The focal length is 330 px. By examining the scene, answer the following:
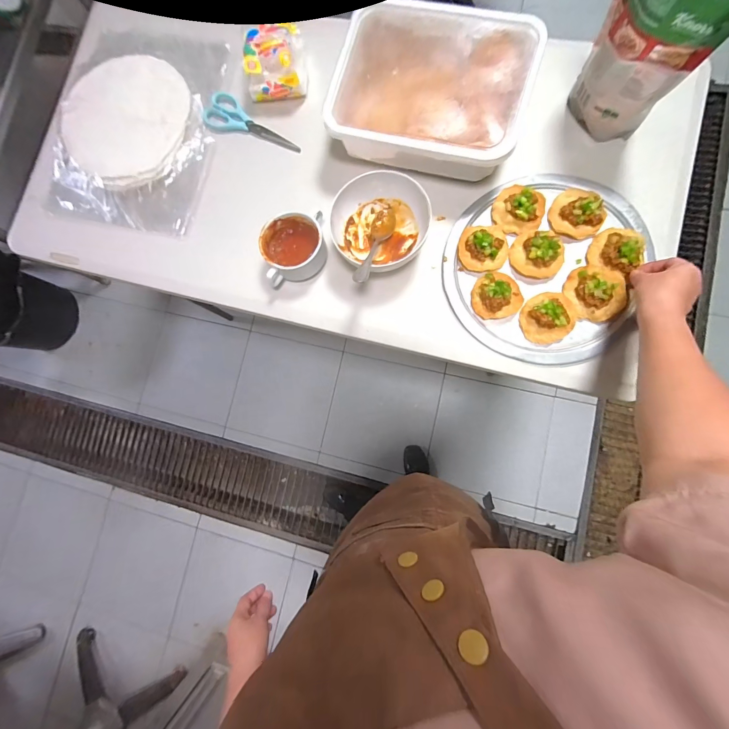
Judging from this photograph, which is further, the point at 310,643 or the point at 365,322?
the point at 365,322

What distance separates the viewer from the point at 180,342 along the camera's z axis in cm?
149.1

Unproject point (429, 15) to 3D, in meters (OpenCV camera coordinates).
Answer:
(0.104, -0.560, 0.529)

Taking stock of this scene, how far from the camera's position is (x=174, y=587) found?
139.3 cm

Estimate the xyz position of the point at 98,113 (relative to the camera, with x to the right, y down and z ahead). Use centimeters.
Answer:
(-52.3, -49.4, 65.0)

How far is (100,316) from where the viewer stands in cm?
155.8

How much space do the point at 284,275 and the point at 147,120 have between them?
1.476ft

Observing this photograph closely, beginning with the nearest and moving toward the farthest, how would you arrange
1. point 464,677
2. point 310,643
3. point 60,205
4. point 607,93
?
point 464,677 → point 310,643 → point 607,93 → point 60,205

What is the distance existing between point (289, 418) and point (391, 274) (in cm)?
95.1

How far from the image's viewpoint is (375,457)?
1.32 m

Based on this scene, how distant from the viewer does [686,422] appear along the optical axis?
309mm

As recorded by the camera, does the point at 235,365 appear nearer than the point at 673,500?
No

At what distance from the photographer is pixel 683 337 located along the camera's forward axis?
0.37m

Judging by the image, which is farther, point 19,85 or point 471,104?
point 19,85

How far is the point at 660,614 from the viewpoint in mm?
151

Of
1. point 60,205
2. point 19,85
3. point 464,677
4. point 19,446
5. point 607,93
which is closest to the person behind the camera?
point 464,677

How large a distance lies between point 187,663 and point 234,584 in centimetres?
32.4

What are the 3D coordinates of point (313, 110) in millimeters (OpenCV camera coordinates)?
(-100, -494, 642)

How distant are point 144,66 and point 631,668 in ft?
3.44

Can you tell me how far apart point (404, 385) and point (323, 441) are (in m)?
0.40

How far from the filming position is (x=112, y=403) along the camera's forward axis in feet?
4.90

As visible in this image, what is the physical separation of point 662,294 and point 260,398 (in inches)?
51.12

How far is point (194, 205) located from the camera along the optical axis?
0.65 meters
